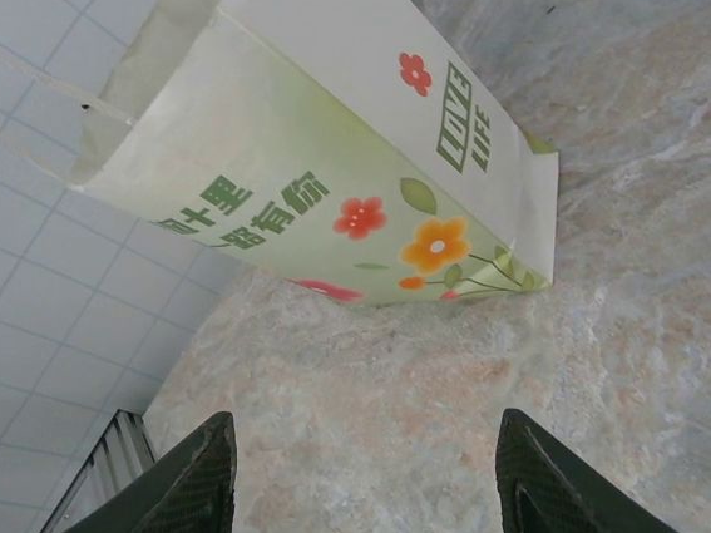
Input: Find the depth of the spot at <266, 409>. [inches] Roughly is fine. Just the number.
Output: 19
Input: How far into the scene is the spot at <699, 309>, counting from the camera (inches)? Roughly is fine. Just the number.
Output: 10
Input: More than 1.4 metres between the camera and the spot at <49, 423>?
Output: No
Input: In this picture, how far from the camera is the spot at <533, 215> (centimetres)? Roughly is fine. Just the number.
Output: 33
